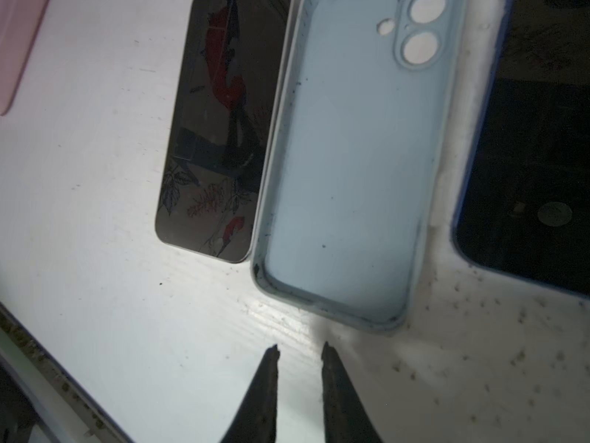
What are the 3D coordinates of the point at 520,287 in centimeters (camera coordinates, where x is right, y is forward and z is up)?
(8.4, 9.1, -2.3)

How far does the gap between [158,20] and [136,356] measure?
0.21 metres

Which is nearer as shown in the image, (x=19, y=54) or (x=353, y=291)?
(x=353, y=291)

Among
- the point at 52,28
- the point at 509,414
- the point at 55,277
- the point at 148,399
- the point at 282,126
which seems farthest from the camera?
the point at 52,28

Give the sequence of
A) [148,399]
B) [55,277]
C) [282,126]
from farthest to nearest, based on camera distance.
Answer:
1. [55,277]
2. [148,399]
3. [282,126]

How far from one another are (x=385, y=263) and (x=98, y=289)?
196 mm

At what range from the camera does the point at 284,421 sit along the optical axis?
0.397ft

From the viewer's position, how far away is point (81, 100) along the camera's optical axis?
0.679 feet

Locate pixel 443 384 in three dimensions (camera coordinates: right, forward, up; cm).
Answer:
(5.9, 9.8, -6.0)

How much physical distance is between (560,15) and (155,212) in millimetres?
212

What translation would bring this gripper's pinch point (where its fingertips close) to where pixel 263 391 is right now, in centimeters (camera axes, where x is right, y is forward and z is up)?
(-1.2, -2.3, 0.4)

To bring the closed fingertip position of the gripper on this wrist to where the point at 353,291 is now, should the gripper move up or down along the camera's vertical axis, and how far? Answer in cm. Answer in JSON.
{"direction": "up", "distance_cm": 2.0}

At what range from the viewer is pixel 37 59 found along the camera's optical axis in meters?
0.24

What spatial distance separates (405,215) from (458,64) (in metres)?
0.06

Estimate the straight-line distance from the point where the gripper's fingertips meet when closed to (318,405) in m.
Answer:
0.04

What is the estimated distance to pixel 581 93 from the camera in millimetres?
83

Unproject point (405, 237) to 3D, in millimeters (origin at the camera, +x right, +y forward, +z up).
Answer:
(48, 107, -6)

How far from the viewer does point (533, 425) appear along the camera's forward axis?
0.09 m

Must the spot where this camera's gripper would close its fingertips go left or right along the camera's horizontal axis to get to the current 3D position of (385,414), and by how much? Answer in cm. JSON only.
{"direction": "right", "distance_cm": 3.6}

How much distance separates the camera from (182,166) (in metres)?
0.15

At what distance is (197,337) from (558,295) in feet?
0.54

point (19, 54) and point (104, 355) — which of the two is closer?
point (104, 355)

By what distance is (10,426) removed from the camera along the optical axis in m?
0.19

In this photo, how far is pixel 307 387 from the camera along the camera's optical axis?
118 mm

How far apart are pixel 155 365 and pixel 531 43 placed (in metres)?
0.23

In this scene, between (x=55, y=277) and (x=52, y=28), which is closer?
(x=55, y=277)

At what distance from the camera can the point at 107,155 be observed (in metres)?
0.19
